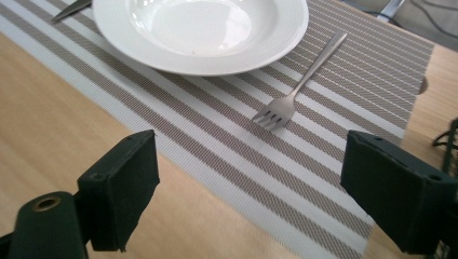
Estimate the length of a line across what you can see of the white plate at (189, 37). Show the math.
Real size ≈ 17.2 cm
Edges: (105, 37), (301, 37)
Size in the image = 301 − 105 = 196 px
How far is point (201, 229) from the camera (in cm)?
16.1
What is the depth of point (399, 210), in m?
0.070
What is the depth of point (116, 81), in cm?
21.9
